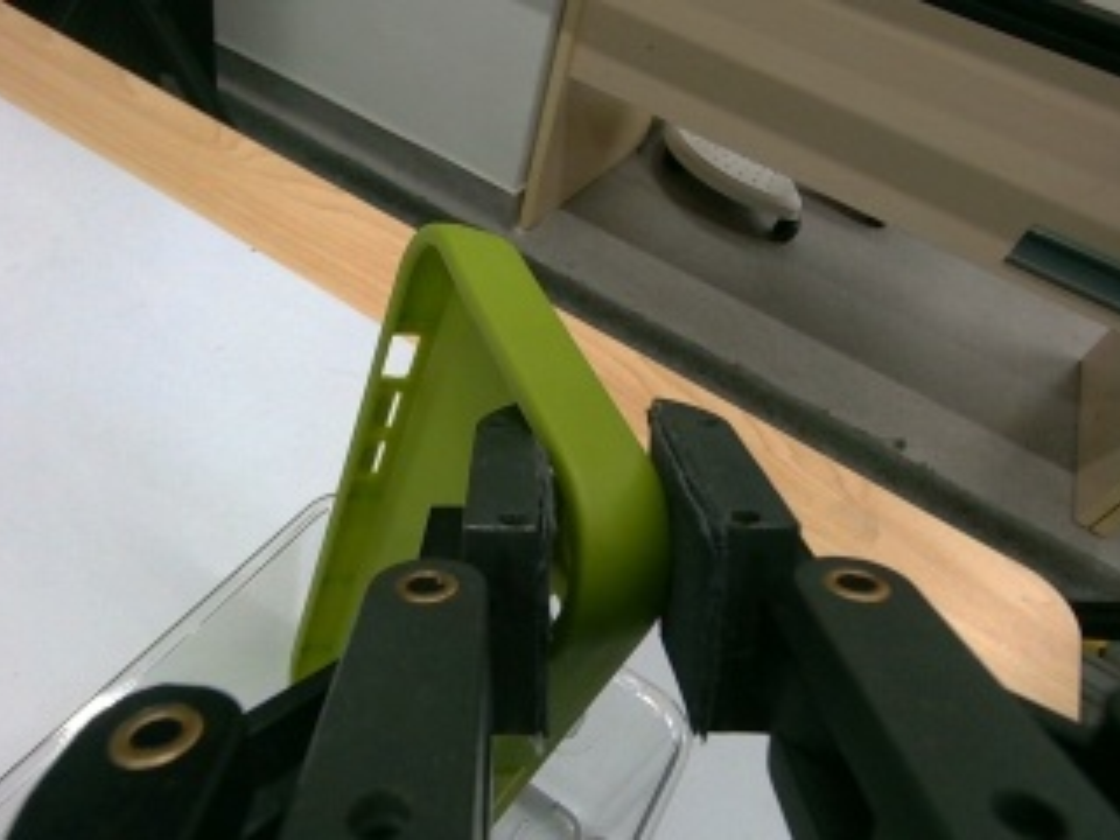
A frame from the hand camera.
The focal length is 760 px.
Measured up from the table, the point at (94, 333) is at 0 cm.
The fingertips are 14 cm off the table.
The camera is 23 cm above the table.
